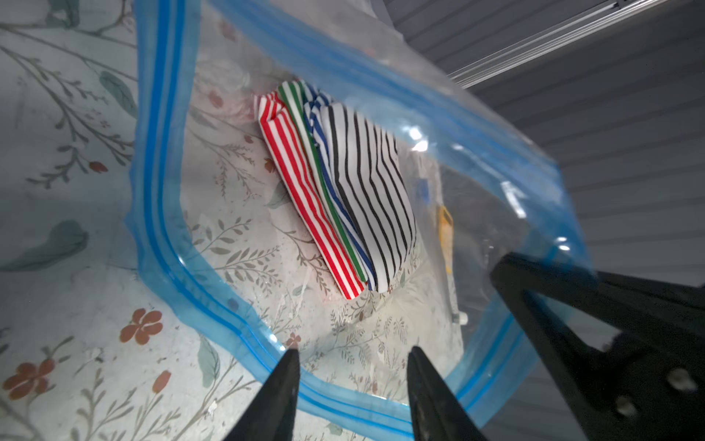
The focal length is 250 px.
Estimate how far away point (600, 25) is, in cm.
54.1
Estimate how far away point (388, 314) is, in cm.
33.8
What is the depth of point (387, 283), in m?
0.26
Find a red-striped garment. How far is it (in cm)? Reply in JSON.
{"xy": [280, 132], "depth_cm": 18.8}
